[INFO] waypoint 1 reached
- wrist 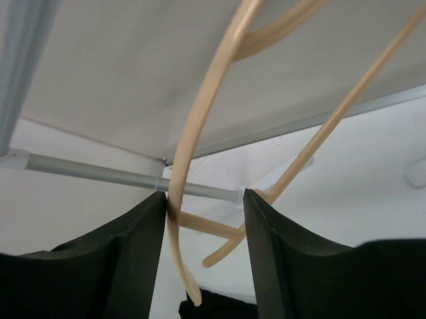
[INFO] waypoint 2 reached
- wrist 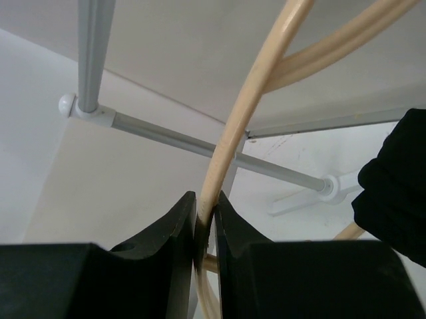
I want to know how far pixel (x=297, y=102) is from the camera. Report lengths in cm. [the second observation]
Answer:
58.0
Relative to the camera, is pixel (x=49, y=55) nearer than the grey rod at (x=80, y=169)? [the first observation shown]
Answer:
No.
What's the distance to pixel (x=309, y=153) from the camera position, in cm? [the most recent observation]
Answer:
62.6
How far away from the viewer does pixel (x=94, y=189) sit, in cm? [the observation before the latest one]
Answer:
85.0
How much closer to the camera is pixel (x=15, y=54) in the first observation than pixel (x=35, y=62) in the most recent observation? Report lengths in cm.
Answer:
56.9
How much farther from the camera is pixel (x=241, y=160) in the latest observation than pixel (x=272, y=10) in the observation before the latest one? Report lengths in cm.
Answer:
10.9
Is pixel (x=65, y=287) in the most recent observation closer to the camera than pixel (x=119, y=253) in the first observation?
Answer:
Yes.
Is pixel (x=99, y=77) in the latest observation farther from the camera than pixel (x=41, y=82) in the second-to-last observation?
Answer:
No.
